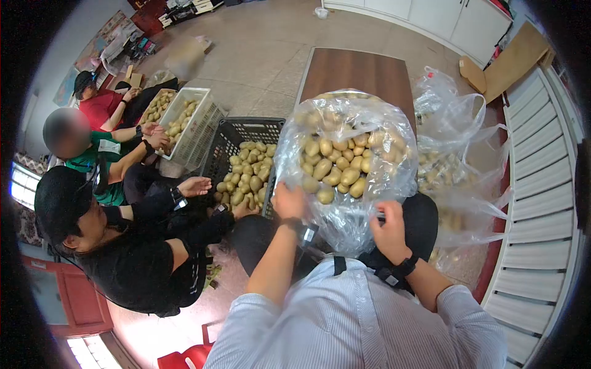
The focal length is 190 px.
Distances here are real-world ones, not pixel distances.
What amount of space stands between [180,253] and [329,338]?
47.9 cm

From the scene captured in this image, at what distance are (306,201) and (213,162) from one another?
1.676ft

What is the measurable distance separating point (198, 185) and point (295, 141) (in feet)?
1.412

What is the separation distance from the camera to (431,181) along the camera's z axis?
0.778 meters

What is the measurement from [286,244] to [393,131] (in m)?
0.540

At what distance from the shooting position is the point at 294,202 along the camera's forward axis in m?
0.518

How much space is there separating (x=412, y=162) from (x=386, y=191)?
152 mm

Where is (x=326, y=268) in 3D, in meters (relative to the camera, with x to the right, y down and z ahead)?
(0.069, 0.231, 0.503)

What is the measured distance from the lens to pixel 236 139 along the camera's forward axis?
97.7 cm

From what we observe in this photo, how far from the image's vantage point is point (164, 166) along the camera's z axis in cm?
109.4

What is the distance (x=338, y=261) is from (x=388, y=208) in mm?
226

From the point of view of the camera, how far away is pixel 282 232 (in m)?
0.468

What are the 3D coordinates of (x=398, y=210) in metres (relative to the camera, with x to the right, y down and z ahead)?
(0.226, 0.054, 0.402)

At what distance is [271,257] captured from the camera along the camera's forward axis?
16.74 inches

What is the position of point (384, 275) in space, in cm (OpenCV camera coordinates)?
(20.7, 22.2, 40.8)

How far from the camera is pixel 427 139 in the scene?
805mm

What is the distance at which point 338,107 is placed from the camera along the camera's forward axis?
0.522 meters

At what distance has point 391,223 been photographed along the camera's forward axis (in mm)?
386
